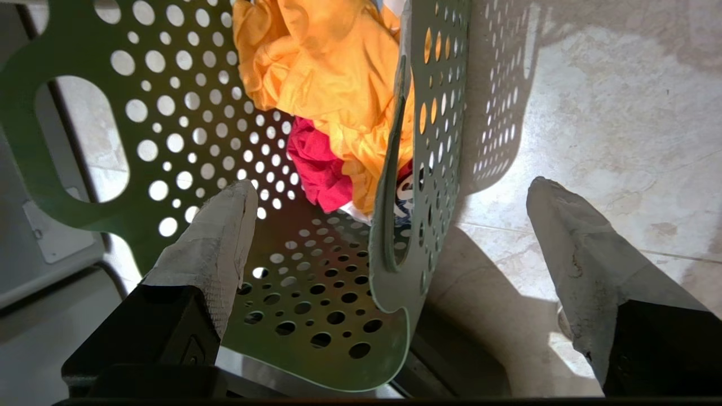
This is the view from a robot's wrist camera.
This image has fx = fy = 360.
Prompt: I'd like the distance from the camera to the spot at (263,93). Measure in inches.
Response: It's about 16.6 inches away.

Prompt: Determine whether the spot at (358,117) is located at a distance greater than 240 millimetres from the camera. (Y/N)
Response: Y

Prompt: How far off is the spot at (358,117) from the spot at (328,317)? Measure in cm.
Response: ~20.8 centimetres

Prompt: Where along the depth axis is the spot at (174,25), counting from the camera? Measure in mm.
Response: Roughly 338 millimetres from the viewpoint.

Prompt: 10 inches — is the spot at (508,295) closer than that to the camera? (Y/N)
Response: N

